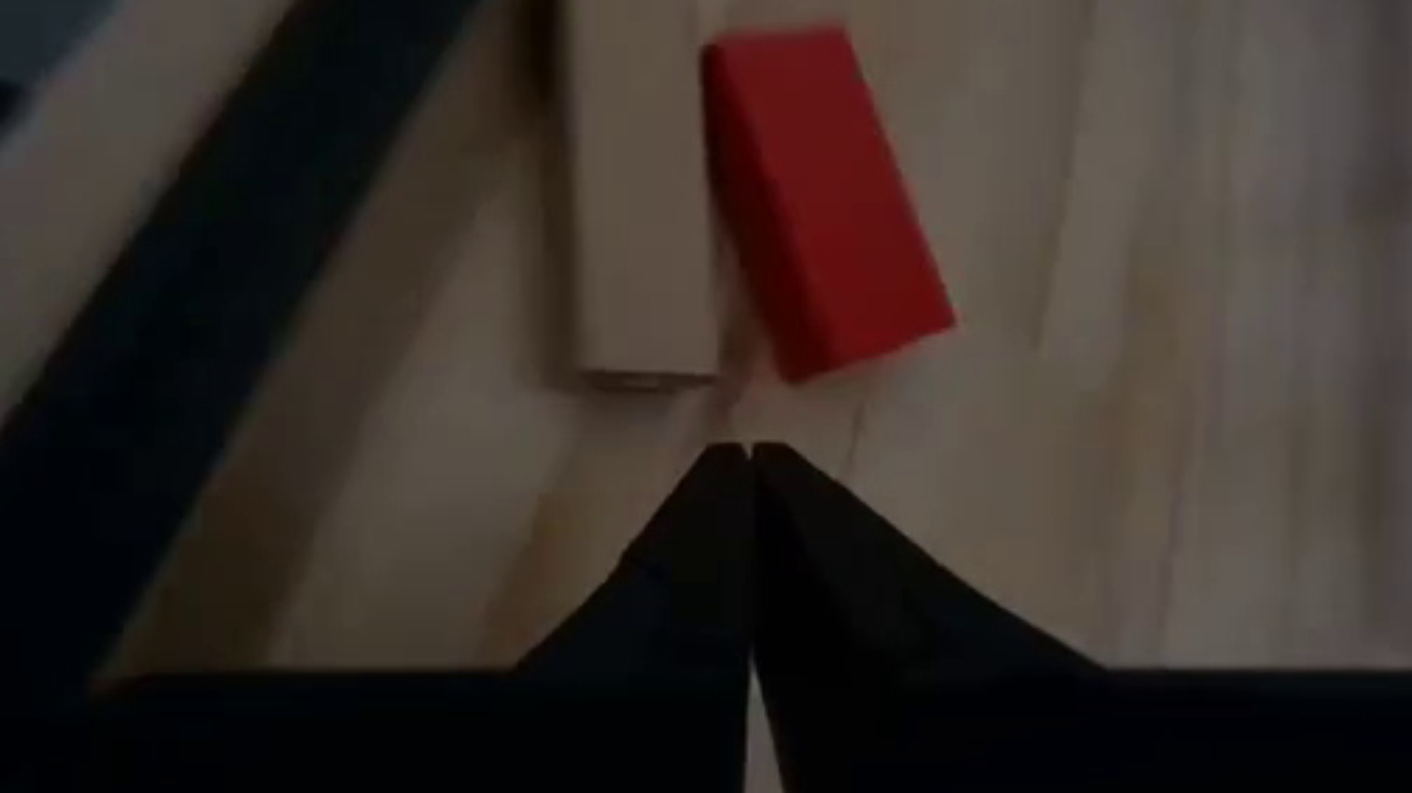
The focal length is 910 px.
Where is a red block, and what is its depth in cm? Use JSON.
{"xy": [836, 259], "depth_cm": 15.7}
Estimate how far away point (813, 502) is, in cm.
8.8
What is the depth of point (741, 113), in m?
0.16
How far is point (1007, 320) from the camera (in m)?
0.19
